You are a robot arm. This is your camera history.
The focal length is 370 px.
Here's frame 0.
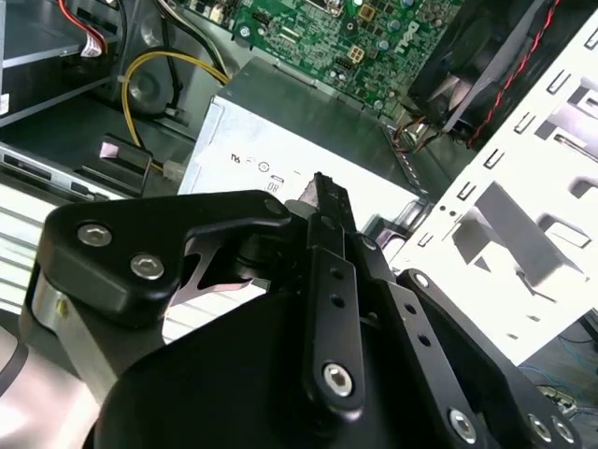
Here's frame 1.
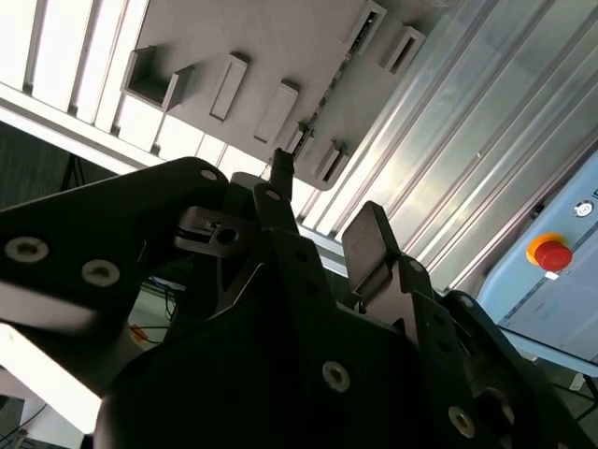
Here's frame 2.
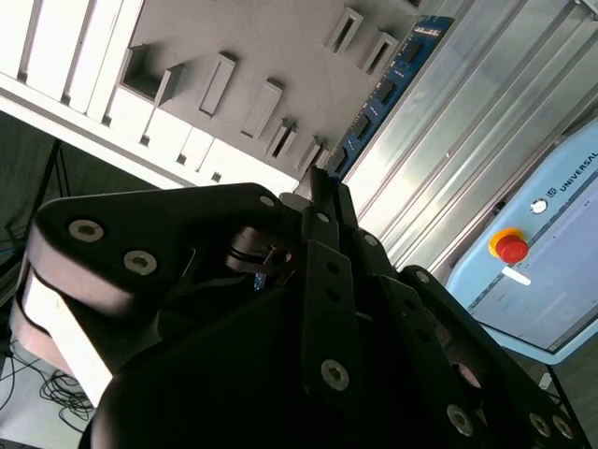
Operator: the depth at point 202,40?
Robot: The depth at point 202,40 is 0.322 metres.
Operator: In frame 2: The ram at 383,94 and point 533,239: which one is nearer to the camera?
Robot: When the ram at 383,94 and point 533,239 are compared by distance to the camera, the closer is the ram at 383,94.
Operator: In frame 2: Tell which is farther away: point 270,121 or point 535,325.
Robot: Ranking point 270,121 and point 535,325 by depth, the farther comes out as point 535,325.
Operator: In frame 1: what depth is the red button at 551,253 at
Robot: The red button at 551,253 is at a depth of 0.344 metres.
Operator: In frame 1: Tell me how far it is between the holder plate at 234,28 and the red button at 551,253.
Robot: The actual distance between the holder plate at 234,28 and the red button at 551,253 is close to 0.348 metres.
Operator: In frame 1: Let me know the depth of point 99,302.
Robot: Point 99,302 has a depth from the camera of 0.062 metres.
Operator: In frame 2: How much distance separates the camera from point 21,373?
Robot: Measured from the camera, point 21,373 is 1.526 metres away.
